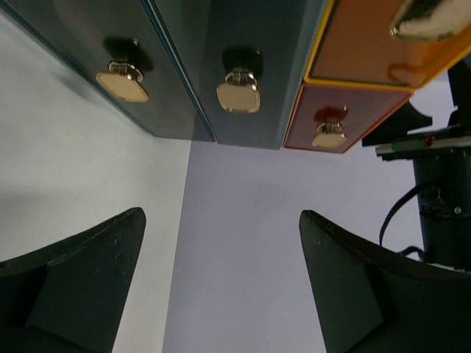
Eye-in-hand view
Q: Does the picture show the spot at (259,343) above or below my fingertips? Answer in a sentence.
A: The spot at (259,343) appears below the fingertips in the picture.
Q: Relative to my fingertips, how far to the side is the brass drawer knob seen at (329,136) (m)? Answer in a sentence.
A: To be in line with the brass drawer knob seen at (329,136), the fingertips should slide 0.092 m to the right.
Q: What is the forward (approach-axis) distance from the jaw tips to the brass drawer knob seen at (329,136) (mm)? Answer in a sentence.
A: The gripper's remaining advance to be level with the brass drawer knob seen at (329,136) is 115 mm.
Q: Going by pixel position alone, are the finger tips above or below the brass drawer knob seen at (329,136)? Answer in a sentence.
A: In the image, the finger tips are below the brass drawer knob seen at (329,136).
